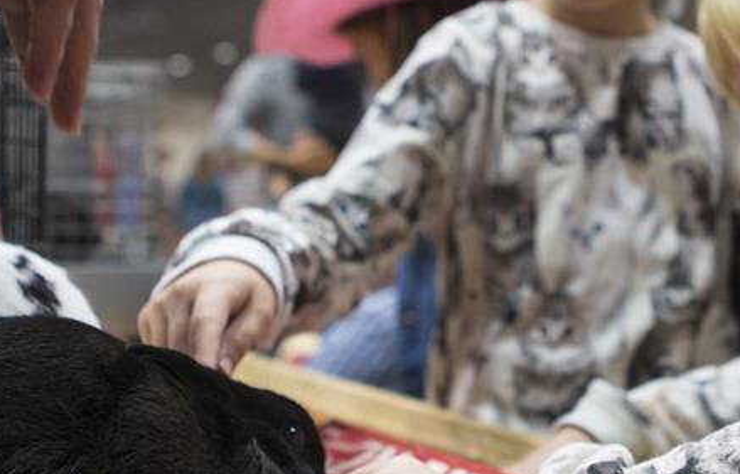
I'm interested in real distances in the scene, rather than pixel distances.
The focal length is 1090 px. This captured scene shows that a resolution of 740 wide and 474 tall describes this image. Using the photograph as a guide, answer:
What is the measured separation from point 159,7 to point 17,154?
597cm

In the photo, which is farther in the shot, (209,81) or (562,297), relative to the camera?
(209,81)

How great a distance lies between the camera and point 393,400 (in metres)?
1.08

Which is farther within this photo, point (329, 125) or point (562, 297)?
point (329, 125)

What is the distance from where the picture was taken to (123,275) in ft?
3.97

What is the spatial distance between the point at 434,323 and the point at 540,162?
34 cm

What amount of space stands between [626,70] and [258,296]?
0.52 meters

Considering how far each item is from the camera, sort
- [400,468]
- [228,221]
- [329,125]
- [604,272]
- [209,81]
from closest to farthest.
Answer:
[400,468] → [228,221] → [604,272] → [329,125] → [209,81]

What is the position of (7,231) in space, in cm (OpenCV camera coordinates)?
(-30, 0, 95)

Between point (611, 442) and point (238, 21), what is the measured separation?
7.59m

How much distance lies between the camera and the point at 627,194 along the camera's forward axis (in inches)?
44.2

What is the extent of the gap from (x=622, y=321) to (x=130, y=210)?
1251 mm

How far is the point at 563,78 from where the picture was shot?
1.14 meters

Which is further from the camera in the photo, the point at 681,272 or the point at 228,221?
the point at 681,272

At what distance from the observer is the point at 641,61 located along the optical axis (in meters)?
1.15

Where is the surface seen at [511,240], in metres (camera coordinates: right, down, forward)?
(0.15, 0.00, 1.13)

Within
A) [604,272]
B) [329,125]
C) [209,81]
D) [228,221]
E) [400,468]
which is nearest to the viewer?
[400,468]

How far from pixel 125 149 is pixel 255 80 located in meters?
0.57

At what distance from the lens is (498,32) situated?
116 cm

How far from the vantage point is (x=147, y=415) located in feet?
1.84

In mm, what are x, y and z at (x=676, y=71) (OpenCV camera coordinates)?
(329, -177, 1151)

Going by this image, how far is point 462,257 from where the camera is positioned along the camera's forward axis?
3.84ft

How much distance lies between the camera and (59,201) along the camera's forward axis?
1.61 m
